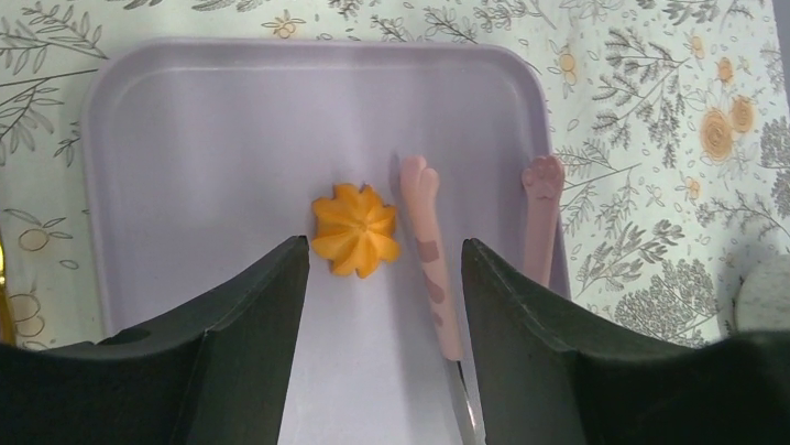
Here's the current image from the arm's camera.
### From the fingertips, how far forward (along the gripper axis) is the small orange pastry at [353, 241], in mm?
34 millimeters

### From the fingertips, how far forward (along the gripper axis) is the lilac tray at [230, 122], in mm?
67 millimeters

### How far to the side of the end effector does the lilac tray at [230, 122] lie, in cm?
6.7 centimeters to the left

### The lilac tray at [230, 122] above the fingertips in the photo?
yes

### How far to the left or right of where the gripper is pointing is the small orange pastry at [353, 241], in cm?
1.5 centimeters to the left

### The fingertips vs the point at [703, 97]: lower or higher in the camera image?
lower

